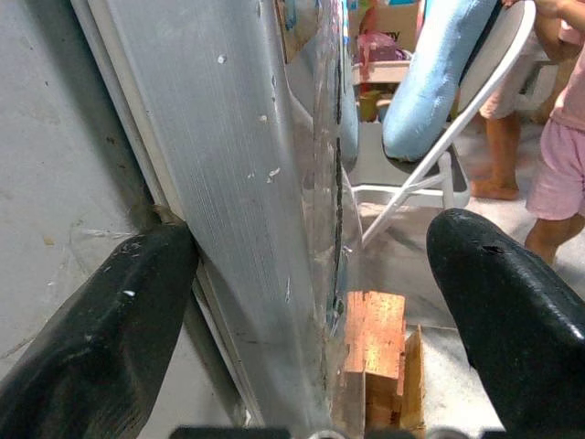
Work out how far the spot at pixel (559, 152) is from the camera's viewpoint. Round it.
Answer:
It's about 81cm away.
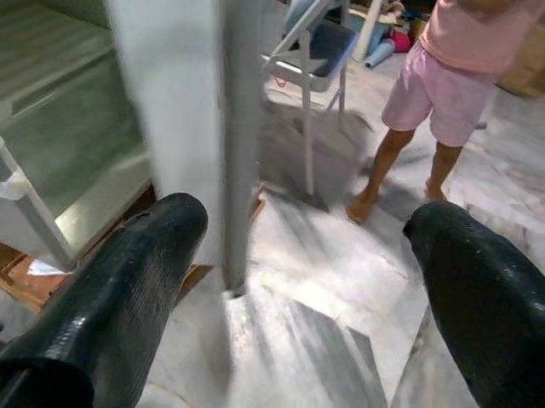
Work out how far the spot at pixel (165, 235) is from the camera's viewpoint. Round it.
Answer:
It's about 8cm away.
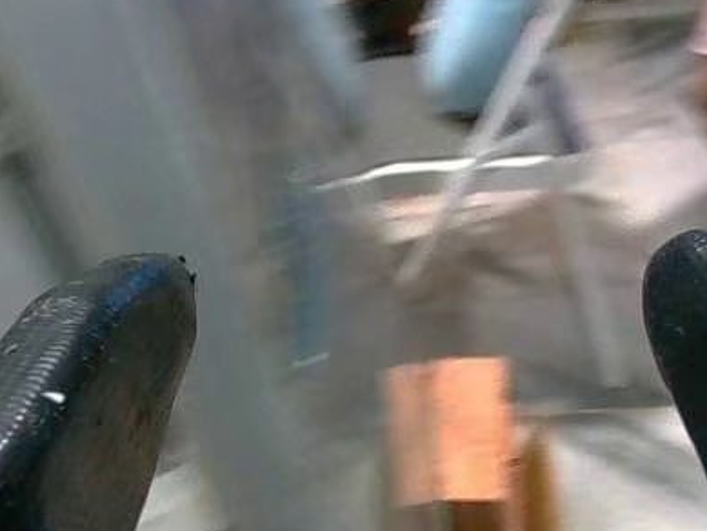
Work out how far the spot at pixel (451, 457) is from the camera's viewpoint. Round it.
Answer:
It's about 80cm away.
